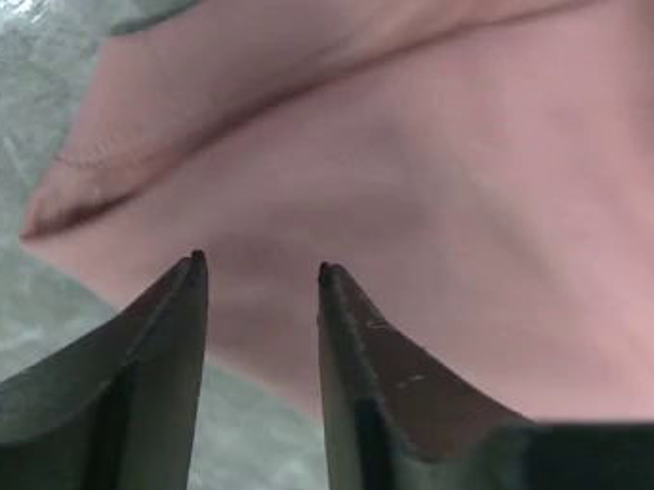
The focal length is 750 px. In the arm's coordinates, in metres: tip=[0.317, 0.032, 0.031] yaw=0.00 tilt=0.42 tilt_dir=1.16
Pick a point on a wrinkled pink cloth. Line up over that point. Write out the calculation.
Wrinkled pink cloth: at (567, 82)
Spot straight below the gripper: (248, 221)
Error right in the picture: about 0.069 m
Error up in the picture: about 0.031 m
Picture right, in the arm's axes = (cos(yaw), sin(yaw)) = (cos(0.00), sin(0.00)) = (1.000, 0.000)
Picture up, in the arm's axes = (-sin(yaw), cos(yaw)) = (0.000, 1.000)
Move = error right * picture right + error up * picture up = 0.069 * (1.000, 0.000) + 0.031 * (0.000, 1.000) = (0.069, 0.031) m
New position = tip + move = (0.317, 0.032) + (0.069, 0.031) = (0.386, 0.063) m
Distance to move = sqrt(0.069^2 + 0.031^2) = 0.076 m
Lined up before moving (within 0.02 m)? 0.076 >= 0.02, so no
